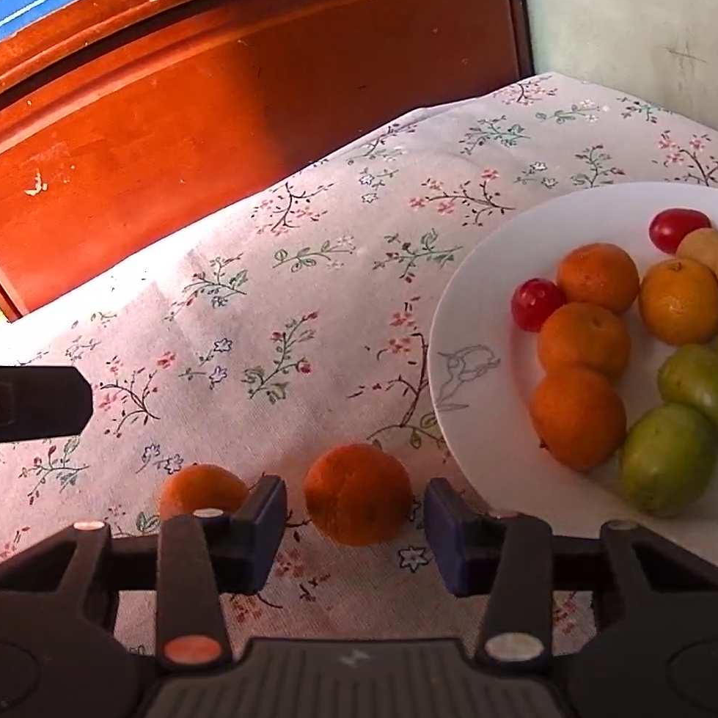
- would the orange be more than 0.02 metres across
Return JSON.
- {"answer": true}
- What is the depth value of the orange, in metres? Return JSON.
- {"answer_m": 0.156}
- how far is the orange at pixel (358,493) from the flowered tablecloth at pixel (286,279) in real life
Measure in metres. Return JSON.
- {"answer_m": 0.152}
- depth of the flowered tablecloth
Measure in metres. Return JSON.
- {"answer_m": 0.280}
